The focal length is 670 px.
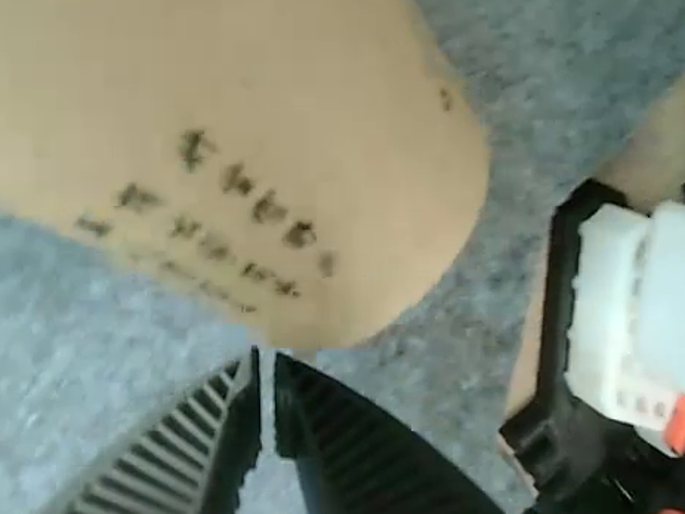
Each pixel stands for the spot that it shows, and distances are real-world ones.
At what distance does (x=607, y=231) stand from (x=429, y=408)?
0.219 feet

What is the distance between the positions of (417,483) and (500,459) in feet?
0.407

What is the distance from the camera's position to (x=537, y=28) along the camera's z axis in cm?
15.4

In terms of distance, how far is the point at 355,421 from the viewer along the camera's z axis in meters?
0.104

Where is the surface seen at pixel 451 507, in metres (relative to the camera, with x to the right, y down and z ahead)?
(0.014, 0.032, 0.086)

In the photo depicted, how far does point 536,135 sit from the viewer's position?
16.5cm

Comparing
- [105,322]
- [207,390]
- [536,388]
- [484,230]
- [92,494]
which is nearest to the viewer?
[92,494]

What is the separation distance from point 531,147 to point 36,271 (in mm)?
117

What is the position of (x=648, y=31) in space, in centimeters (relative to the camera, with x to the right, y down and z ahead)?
(7.4, -5.5, 16.7)

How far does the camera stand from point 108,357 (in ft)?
0.471

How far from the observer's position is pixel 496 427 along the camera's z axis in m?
0.199

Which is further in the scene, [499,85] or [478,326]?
[478,326]

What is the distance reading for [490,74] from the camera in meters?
0.154

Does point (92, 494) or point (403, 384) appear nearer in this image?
point (92, 494)

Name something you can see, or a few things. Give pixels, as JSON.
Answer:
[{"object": "tan paper cup", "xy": [141, 104]}]

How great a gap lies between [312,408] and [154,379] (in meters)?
0.057

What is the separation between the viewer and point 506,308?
18.2cm

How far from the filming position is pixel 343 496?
3.47 inches
